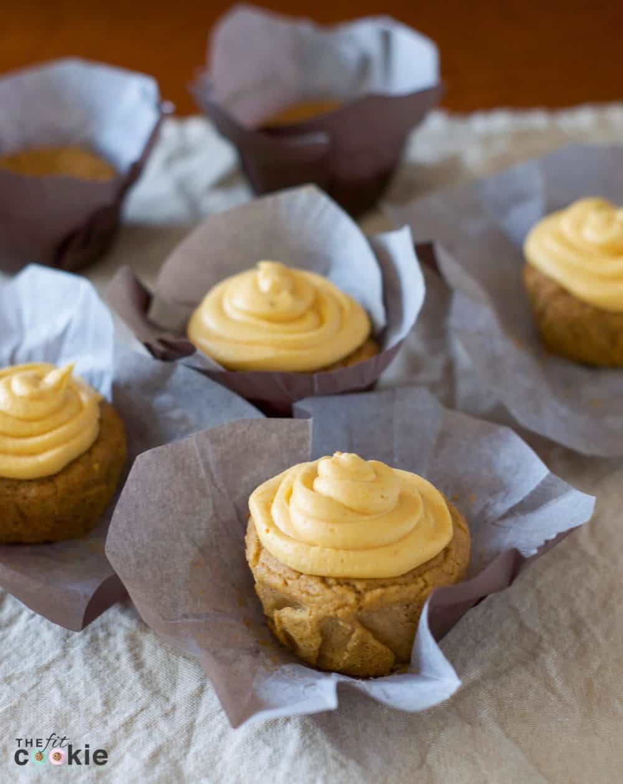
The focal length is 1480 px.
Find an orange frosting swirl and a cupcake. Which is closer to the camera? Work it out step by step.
Orange frosting swirl: at (351, 517), depth: about 41.6 cm
Cupcake: at (318, 99), depth: about 70.6 cm
Comparison: 41.6 < 70.6
Closer: orange frosting swirl
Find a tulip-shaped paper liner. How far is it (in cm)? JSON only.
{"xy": [212, 525], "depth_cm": 44.8}
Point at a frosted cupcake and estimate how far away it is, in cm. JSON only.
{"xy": [351, 559], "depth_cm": 41.2}
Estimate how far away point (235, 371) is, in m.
0.499
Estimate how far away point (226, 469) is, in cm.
45.4
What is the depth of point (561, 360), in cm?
57.4
